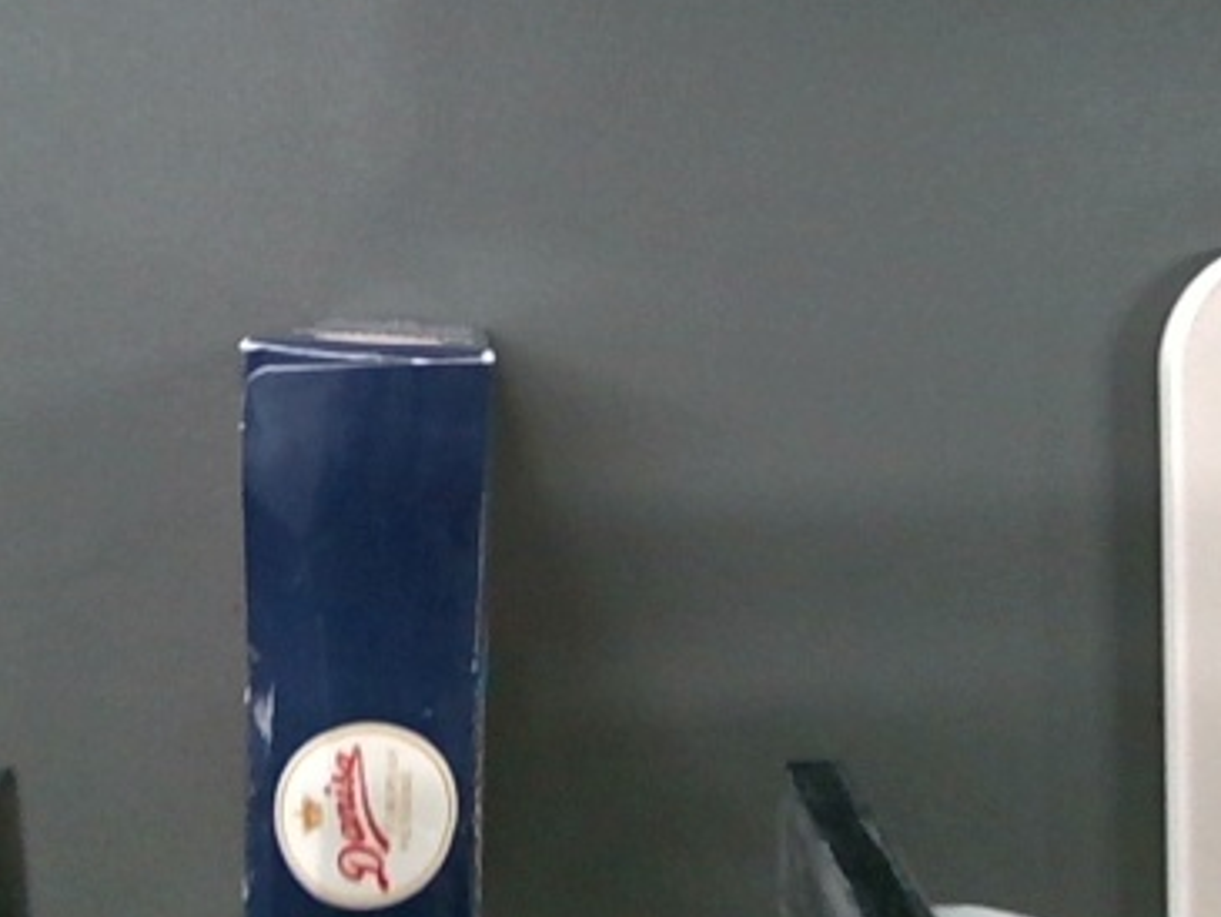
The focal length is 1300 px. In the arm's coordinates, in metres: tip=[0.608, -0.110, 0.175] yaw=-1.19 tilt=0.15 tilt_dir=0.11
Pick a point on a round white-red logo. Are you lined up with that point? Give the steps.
Round white-red logo: at (369, 811)
Where the gripper would land: (397, 660)
Offset right in the picture ≈ -0.005 m
Offset up in the picture ≈ -0.025 m
Picture right, in the arm's axes = (cos(yaw), sin(yaw)) = (cos(-1.19), sin(-1.19)) = (0.372, -0.928)
Picture up, in the arm's axes = (-sin(yaw), cos(yaw)) = (0.928, 0.372)
Move = offset right × picture right + offset up × picture up = -0.005 × (0.372, -0.928) + (-0.025) × (0.928, 0.372) = (-0.025, -0.005) m
Goal = tip + move = (0.608, -0.110) + (-0.025, -0.005) = (0.583, -0.115) m
Length of the move = √((-0.025)² + (-0.005)²) = 0.025 m
Lined up (within 0.02 m)? 0.025 ≥ 0.02, so no
